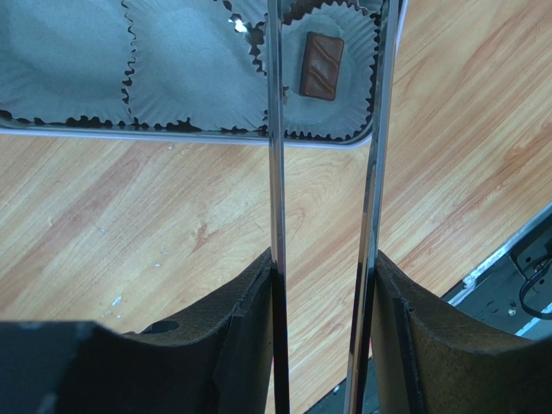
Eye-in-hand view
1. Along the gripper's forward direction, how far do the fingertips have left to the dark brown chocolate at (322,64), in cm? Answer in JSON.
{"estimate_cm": 11.1}
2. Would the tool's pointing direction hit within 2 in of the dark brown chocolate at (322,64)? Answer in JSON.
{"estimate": true}
